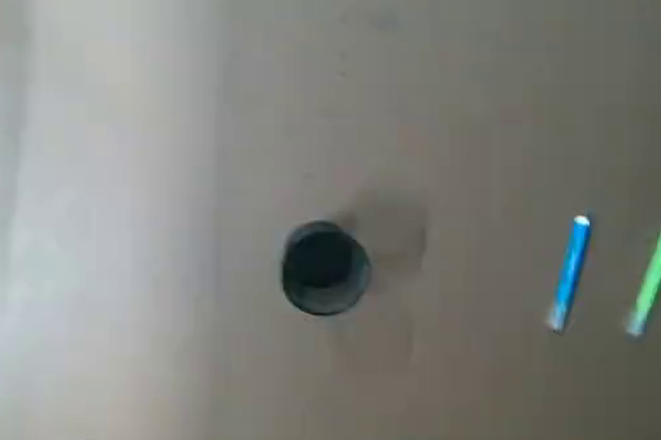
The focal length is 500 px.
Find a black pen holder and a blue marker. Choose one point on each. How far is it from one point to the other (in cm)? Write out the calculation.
Black pen holder: at (324, 266), depth ≈ 59.0 cm
Blue marker: at (566, 273), depth ≈ 59.2 cm
Offset in the image plane ≈ 28.8 cm
Depth offset = 59.2 - 59.0 = 0.2 cm
Straight-line distance = sqrt(offset in the image plane^2 + depth offset^2) = sqrt(28.8^2 + 0.2^2) = 28.8 cm
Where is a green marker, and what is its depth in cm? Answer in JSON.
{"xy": [651, 281], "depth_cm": 58.8}
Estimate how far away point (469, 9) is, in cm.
53.8
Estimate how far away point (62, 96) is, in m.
0.574
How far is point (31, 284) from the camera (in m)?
0.621
